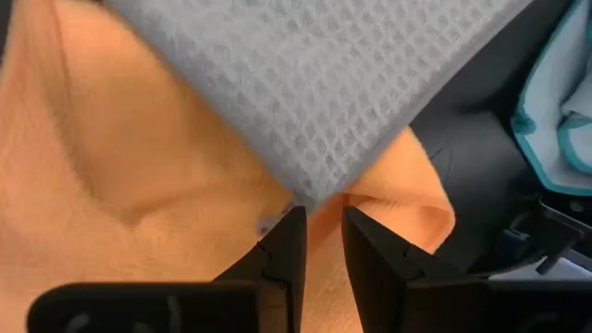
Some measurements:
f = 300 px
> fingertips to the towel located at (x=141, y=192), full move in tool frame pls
left: 5.7 cm; up: 1.8 cm; back: 1.5 cm
